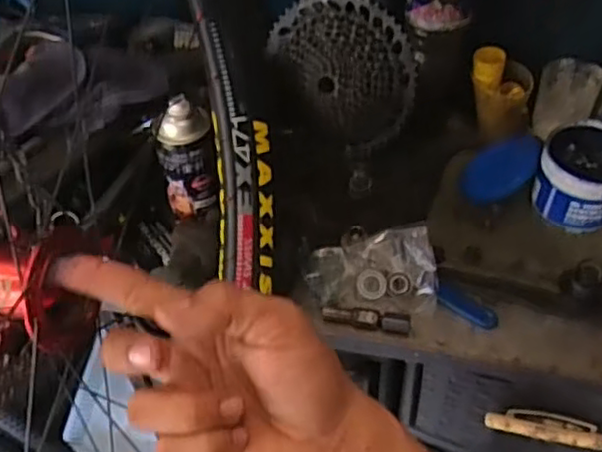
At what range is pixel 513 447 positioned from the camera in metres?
0.840

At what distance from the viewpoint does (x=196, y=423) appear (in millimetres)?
311

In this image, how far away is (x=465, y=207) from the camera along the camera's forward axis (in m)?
0.816

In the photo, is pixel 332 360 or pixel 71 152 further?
pixel 71 152

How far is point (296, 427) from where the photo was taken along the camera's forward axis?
32.6 centimetres

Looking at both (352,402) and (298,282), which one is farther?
(298,282)

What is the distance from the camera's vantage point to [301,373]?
316 mm

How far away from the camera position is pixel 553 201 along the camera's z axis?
2.580 ft

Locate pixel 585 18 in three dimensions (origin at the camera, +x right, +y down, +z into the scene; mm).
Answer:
(340, -248, 813)

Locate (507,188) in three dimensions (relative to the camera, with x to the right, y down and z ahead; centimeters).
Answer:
(24.4, -4.5, 80.1)

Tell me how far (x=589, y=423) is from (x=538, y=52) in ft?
1.449

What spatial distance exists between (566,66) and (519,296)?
323 millimetres

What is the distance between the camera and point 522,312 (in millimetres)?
730

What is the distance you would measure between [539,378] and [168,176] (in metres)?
0.453

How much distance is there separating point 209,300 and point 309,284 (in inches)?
17.01

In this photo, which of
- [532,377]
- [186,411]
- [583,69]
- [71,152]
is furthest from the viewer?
[583,69]

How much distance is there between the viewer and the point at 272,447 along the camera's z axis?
328 millimetres

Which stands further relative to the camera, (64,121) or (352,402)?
(64,121)

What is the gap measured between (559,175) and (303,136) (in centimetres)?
32.9

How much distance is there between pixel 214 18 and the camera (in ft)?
1.881

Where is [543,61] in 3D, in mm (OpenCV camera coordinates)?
(301, -204, 843)

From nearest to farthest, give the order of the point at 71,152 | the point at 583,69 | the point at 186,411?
1. the point at 186,411
2. the point at 71,152
3. the point at 583,69
